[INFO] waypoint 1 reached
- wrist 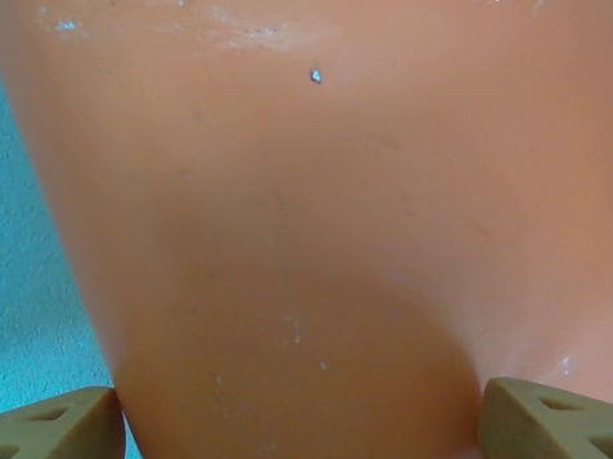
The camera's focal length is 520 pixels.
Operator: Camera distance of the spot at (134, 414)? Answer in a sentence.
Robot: The depth is 9.1 centimeters.
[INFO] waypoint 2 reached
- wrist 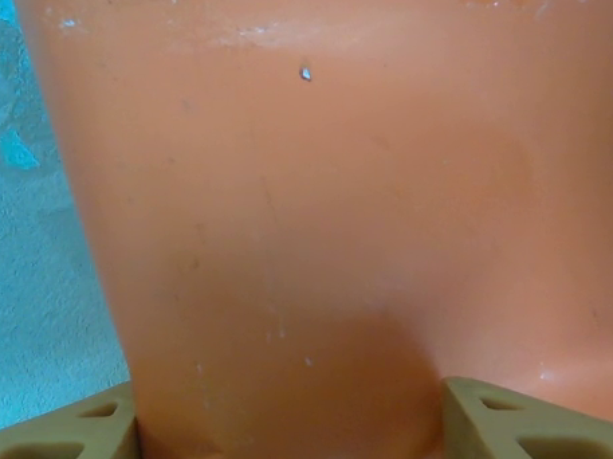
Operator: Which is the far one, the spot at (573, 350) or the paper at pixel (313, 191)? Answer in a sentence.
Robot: The spot at (573, 350) is further.
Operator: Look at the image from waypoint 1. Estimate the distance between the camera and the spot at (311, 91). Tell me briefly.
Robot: 8.6 centimeters or so.
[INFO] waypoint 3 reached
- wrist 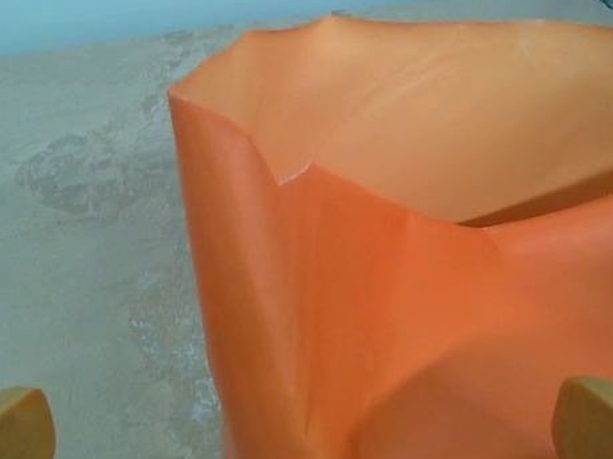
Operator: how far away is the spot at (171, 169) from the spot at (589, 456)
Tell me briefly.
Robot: Just about 31.0 centimeters.
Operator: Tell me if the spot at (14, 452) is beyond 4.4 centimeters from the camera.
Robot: Yep.
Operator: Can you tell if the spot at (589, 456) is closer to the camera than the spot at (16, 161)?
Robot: Yep.
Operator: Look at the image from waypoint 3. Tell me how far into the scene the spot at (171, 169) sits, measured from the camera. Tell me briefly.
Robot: Roughly 35.3 centimeters from the viewpoint.
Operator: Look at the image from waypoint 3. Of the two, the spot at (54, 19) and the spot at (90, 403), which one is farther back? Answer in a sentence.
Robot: The spot at (54, 19) is the more distant one.
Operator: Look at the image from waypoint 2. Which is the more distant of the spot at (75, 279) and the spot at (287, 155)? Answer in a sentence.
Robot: The spot at (75, 279) is more distant.
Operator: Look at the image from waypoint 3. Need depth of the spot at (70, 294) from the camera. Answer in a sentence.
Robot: I'd say 28.3 centimeters.
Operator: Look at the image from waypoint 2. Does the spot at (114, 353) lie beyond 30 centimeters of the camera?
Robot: Nope.
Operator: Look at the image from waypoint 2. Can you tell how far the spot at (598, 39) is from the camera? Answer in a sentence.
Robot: I'd estimate 9.9 centimeters.
